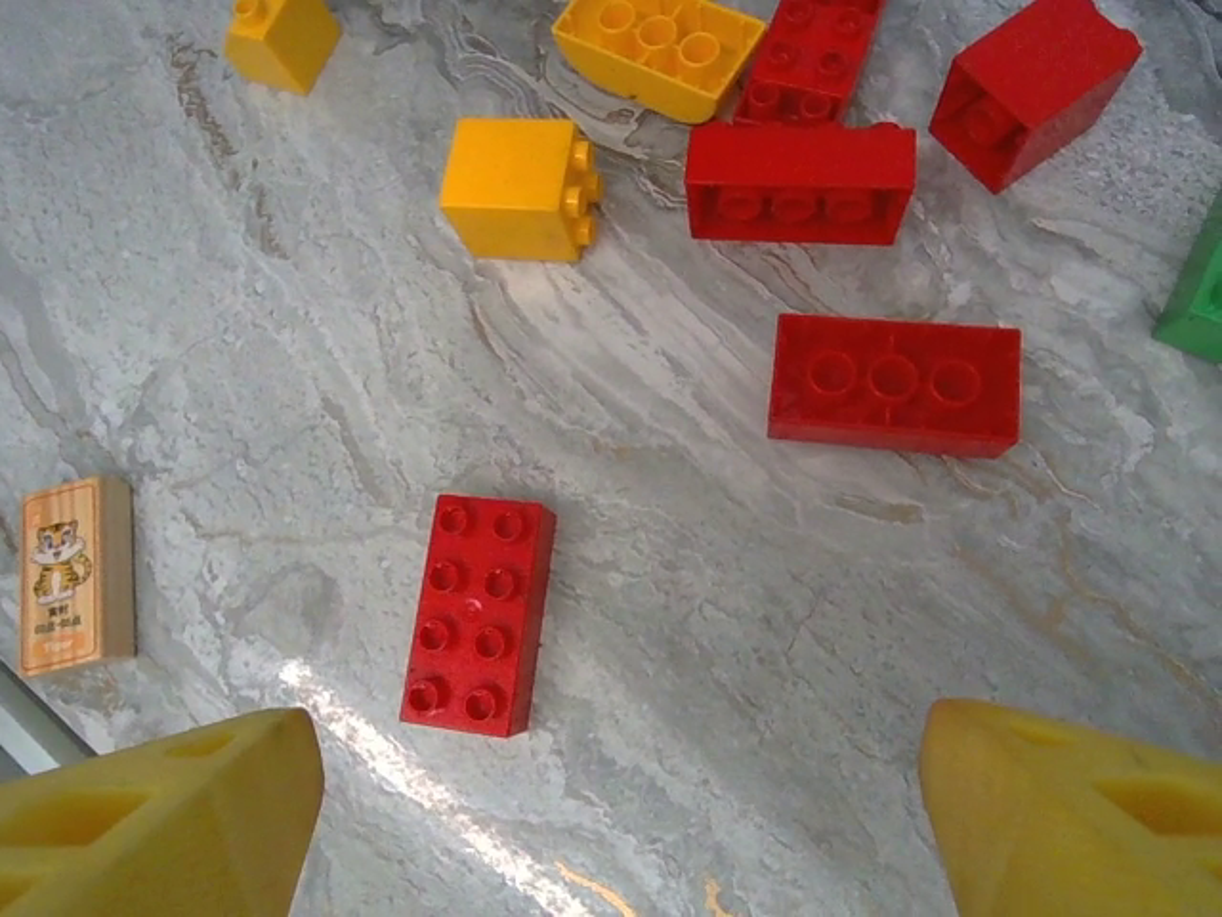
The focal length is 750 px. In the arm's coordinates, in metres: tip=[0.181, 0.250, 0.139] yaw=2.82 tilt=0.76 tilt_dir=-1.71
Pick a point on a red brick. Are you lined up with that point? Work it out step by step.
Red brick: at (821, 48)
Spot straight below the gripper: (697, 711)
Offset right in the image ≈ 0.052 m
Offset up in the image ≈ 0.195 m
Image right, in the arm's axes = (cos(yaw), sin(yaw)) = (cos(2.82), sin(2.82)) = (-0.949, 0.316)
Image up, in the arm's axes = (-sin(yaw), cos(yaw)) = (-0.316, -0.949)
Move = offset right × image right + offset up × image up = 0.052 × (-0.949, 0.316) + 0.195 × (-0.316, -0.949) = (-0.111, -0.169) m
New position = tip + move = (0.181, 0.250) + (-0.111, -0.169) = (0.070, 0.081) m
Distance to move = √((-0.111)² + (-0.169)²) = 0.202 m
Lined up (within 0.02 m)? 0.202 ≥ 0.02, so no
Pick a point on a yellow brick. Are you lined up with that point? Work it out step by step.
Yellow brick: at (659, 42)
Spot straight below the gripper: (697, 711)
Offset right in the image ≈ 0.001 m
Offset up in the image ≈ 0.212 m
Image right, in the arm's axes = (cos(yaw), sin(yaw)) = (cos(2.82), sin(2.82)) = (-0.949, 0.316)
Image up, in the arm's axes = (-sin(yaw), cos(yaw)) = (-0.316, -0.949)
Move = offset right × image right + offset up × image up = 0.001 × (-0.949, 0.316) + 0.212 × (-0.316, -0.949) = (-0.068, -0.201) m
New position = tip + move = (0.181, 0.250) + (-0.068, -0.201) = (0.113, 0.049) m
Distance to move = √((-0.068)² + (-0.201)²) = 0.212 m
Lined up (within 0.02 m)? 0.212 ≥ 0.02, so no
